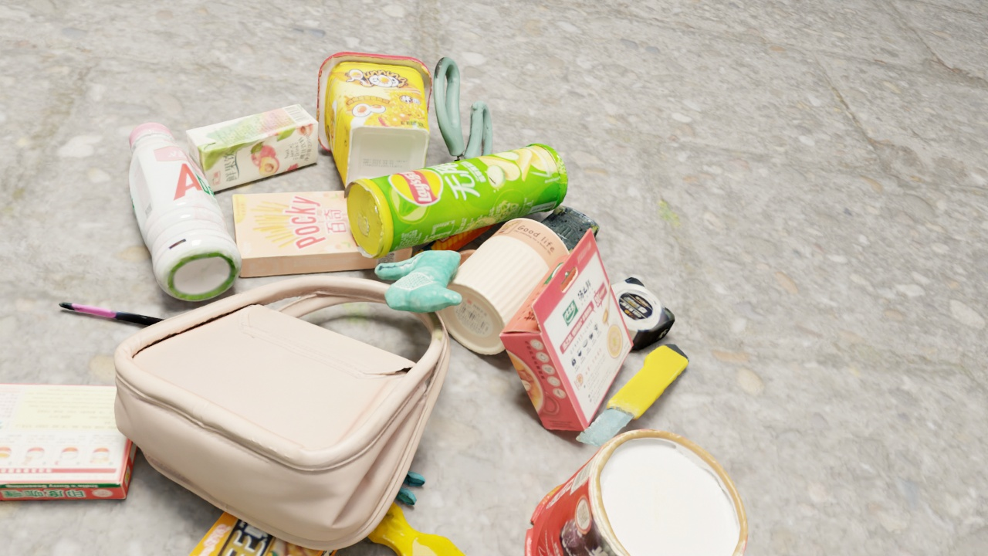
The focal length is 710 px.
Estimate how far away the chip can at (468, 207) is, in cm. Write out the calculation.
Edges: (348, 223), (566, 169)
True size across the view ≈ 21.4 cm
Size in the image = √((566 - 348)² + (223 - 169)²) = 225 px
Distance = focal length × true size / size in the image = 710 × 21.4 / 225 = 67.5 cm
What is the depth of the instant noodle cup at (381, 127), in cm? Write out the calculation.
Edges: (346, 51), (346, 186)
True size across the view ≈ 13.6 cm
Size in the image = 186 - 51 = 135 px
Distance = focal length × true size / size in the image = 710 × 13.6 / 135 = 71.5 cm
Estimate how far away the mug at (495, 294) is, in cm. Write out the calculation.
Edges: (539, 221), (459, 343)
True size across the view ≈ 13.3 cm
Size in the image = √((539 - 459)² + (343 - 221)²) = 146 px
Distance = focal length × true size / size in the image = 710 × 13.3 / 146 = 64.7 cm
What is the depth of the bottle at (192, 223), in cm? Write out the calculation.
Edges: (141, 124), (211, 298)
True size across the view ≈ 16.7 cm
Size in the image = √((211 - 141)² + (298 - 124)²) = 188 px
Distance = focal length × true size / size in the image = 710 × 16.7 / 188 = 63.1 cm
